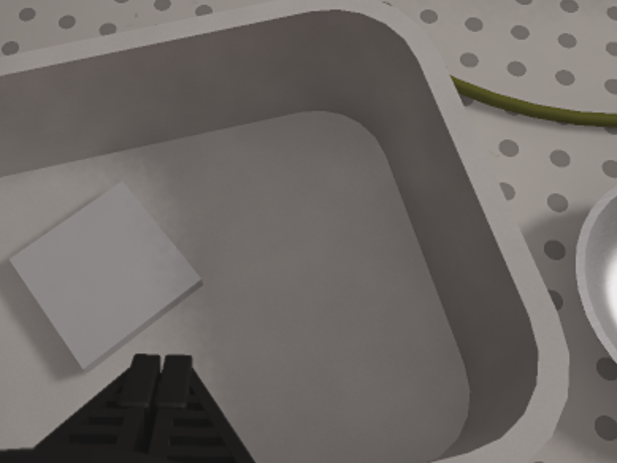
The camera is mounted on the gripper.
Check whether the distance from the camera to point (402, 205) is below 10 cm.
A: No
B: Yes
A: No
I'd like the distance from the camera to the bin at (249, 175).
A: 16 cm
B: 28 cm
B: 28 cm
What's the camera depth reading for point (54, 100)?
A: 44 cm
B: 23 cm
B: 23 cm
How far from the camera would you say the tile at (105, 275) is?
A: 5 cm
B: 12 cm
C: 25 cm
D: 3 cm
C: 25 cm
What distance is point (237, 111) from the camera at?
A: 27 cm
B: 52 cm
A: 27 cm
